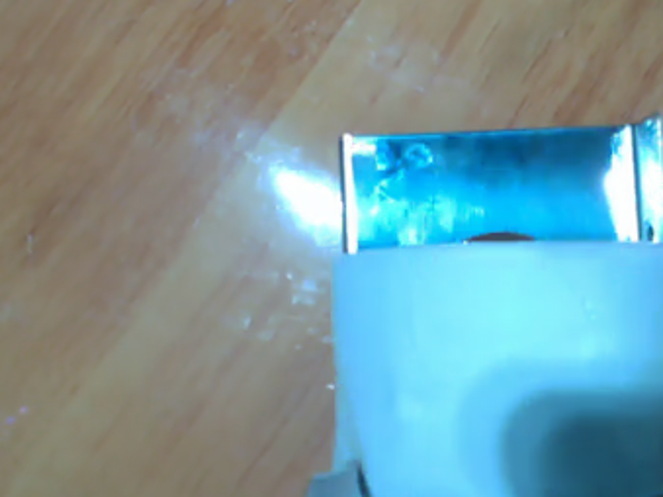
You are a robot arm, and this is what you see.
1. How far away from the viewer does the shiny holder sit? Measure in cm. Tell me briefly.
Maybe 28.9 cm.
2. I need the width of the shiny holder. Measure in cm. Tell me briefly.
Looks like 3.2 cm.
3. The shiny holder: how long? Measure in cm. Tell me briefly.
About 10.4 cm.
